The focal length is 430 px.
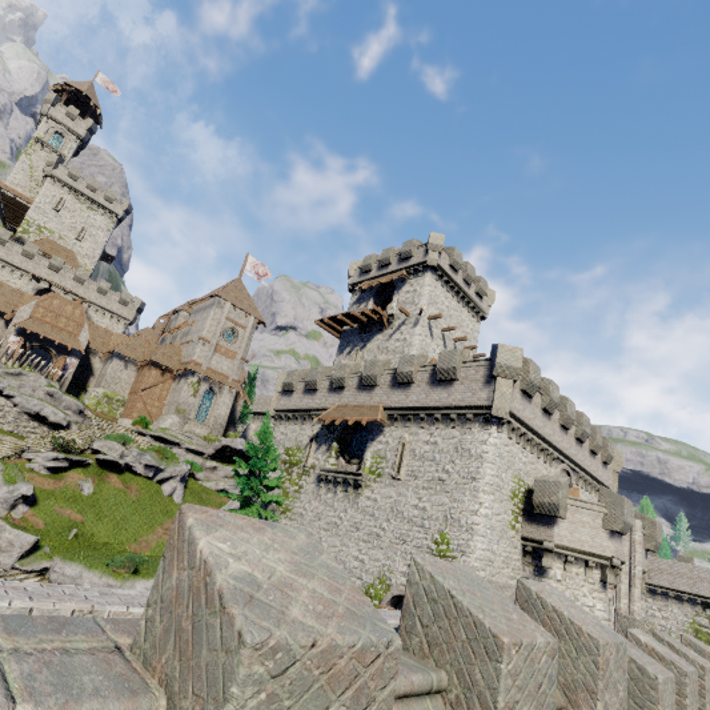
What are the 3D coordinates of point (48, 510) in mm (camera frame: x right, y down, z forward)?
(-18896, 9672, 24844)

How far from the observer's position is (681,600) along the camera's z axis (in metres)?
40.8

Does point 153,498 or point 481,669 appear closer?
point 481,669

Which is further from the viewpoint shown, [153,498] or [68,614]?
[153,498]

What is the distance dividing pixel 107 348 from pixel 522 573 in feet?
150

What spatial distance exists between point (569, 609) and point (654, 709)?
388 centimetres

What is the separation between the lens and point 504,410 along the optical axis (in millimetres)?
22432

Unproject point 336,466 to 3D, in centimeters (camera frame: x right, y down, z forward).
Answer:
(-134, 793, 2937)

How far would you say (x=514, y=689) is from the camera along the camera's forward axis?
393 cm

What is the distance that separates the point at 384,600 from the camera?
2211 centimetres

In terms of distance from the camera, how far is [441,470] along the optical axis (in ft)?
76.8

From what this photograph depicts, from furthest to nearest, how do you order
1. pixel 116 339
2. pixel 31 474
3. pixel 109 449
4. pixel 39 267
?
1. pixel 39 267
2. pixel 116 339
3. pixel 109 449
4. pixel 31 474

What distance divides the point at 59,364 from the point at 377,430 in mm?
33162

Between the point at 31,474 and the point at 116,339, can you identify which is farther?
the point at 116,339

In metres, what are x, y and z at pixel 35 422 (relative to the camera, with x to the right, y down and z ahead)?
(-25.47, 5.50, 32.44)

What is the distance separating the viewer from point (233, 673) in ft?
6.57

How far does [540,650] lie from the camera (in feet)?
14.4

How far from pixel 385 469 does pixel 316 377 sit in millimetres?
10100

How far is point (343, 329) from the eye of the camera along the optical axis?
145 feet

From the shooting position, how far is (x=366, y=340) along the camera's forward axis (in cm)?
4090

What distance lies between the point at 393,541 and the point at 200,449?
25.2 m

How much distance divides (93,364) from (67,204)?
98.8ft

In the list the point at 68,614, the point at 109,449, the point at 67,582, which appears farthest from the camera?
the point at 109,449
